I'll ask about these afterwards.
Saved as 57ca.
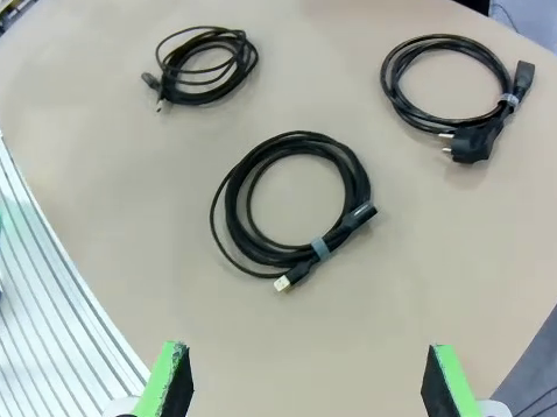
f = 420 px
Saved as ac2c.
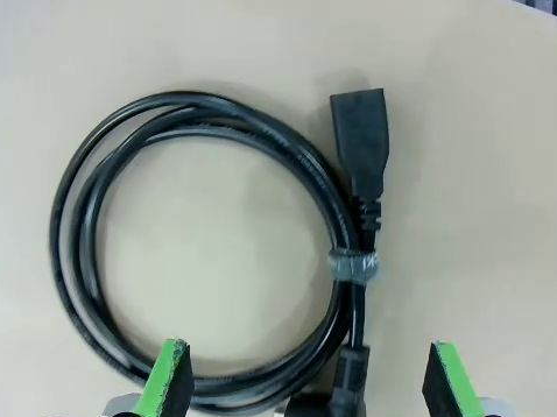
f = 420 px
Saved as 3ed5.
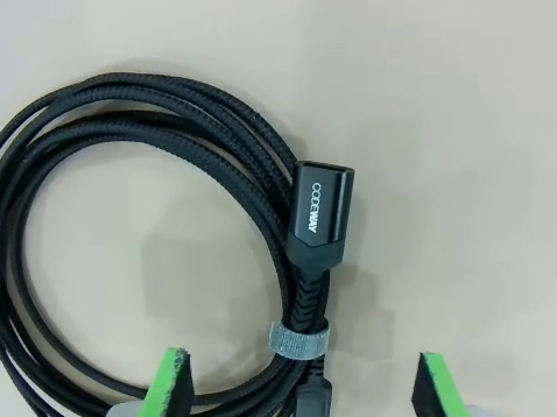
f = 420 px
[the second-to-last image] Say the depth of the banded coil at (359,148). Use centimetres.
around 17.1 centimeters
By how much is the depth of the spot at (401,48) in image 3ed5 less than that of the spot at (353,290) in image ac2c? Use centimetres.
4.9 centimeters
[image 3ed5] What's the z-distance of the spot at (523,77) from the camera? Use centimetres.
around 13.1 centimeters
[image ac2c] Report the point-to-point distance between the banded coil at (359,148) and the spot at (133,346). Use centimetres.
around 15.6 centimeters
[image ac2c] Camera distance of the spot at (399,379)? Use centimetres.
around 20.1 centimeters
